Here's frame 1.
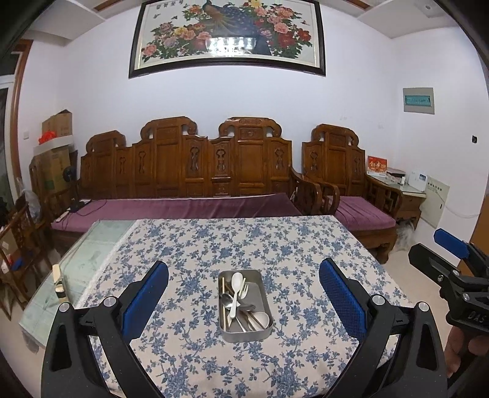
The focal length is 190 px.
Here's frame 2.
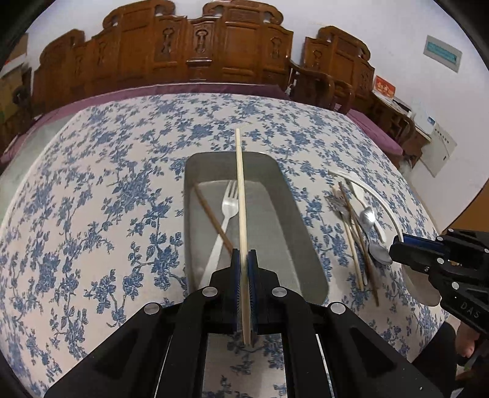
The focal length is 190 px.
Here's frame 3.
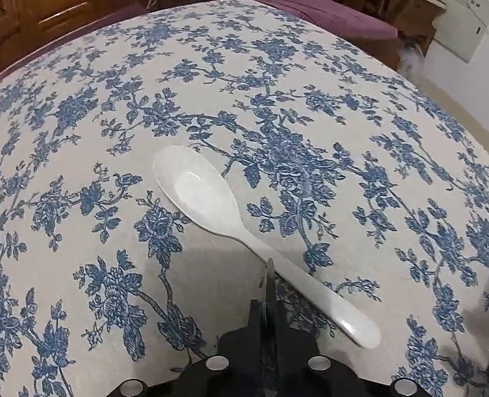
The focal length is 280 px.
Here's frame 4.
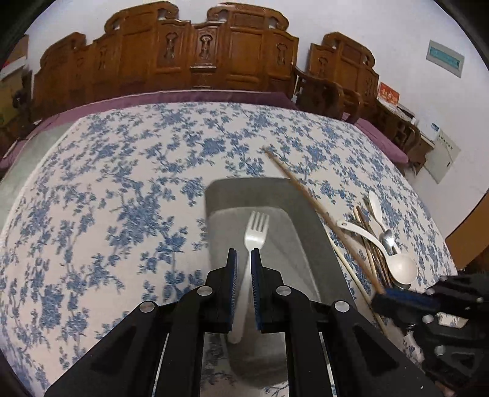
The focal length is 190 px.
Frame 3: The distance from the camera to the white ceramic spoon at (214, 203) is 152 mm.
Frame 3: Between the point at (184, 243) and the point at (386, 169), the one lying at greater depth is the point at (386, 169).
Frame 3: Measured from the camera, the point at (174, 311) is 123 mm away.
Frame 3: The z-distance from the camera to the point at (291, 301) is 129 mm.
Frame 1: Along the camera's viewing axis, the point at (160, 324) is 384 mm out.
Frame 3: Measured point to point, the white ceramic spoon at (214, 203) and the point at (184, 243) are 27 mm apart.
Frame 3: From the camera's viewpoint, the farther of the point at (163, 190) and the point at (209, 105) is the point at (209, 105).
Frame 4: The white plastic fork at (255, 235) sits 222 mm from the camera.
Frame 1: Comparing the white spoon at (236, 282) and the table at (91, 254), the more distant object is the table.
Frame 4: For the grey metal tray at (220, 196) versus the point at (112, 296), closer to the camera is the point at (112, 296).
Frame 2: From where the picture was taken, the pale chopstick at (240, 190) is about 166 mm away.
